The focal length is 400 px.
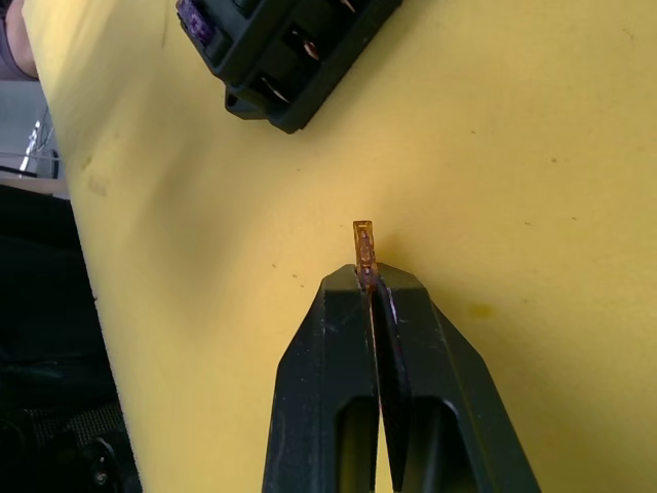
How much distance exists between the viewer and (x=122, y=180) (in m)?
0.21

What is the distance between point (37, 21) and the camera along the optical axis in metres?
0.39

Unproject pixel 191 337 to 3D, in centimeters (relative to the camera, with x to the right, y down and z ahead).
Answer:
(-5.2, 3.6, 15.3)

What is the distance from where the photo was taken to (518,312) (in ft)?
0.26

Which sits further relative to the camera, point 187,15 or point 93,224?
point 93,224

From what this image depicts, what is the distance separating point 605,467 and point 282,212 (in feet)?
0.33

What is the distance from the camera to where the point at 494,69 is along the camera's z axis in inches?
3.55

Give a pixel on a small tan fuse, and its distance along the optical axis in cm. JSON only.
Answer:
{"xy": [362, 244], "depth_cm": 9.9}

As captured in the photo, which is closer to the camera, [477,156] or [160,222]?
[477,156]

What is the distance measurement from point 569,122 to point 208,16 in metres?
0.10

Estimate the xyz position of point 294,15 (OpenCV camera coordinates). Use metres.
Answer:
(-0.009, -0.060, 0.105)

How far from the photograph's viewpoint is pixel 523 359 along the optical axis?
0.08 m

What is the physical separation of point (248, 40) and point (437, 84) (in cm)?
5.1

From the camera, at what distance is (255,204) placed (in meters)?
0.14

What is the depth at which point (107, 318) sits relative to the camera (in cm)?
20.5

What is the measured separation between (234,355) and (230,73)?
88mm

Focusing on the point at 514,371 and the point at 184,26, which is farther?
the point at 184,26

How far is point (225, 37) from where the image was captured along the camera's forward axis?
0.11 metres
